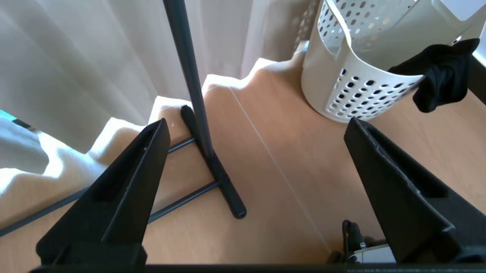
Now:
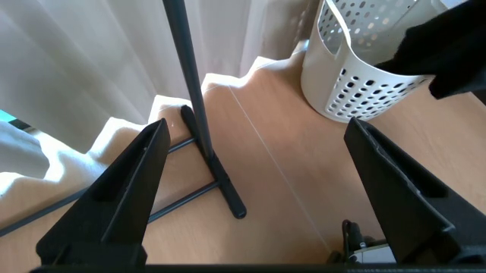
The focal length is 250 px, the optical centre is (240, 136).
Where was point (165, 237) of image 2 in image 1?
[165, 237]
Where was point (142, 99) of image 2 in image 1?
[142, 100]
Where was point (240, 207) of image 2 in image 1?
[240, 207]
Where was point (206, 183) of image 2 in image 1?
[207, 183]
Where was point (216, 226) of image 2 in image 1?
[216, 226]
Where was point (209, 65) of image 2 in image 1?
[210, 66]
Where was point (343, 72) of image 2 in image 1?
[343, 72]
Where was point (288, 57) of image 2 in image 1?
[290, 58]
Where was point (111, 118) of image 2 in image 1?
[111, 119]
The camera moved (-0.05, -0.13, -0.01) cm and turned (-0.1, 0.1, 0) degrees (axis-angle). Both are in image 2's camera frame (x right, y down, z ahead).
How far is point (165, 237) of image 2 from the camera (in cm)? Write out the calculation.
Same point in image 1: (165, 237)
Lens distortion: small
Corrected for the turn = (165, 237) rotated by (0.1, -0.1, 0) degrees = (165, 237)
Disparity in x = 165 - 165 = 0 px, too small to triangulate
Depth ≈ 70.4 cm
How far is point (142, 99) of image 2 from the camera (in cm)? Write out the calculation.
Same point in image 1: (142, 100)
Lens distortion: small
Corrected for the turn = (142, 100) rotated by (0.1, -0.1, 0) degrees = (141, 100)
Disparity in x = 141 - 142 = -1 px, too small to triangulate
Depth ≈ 74.2 cm
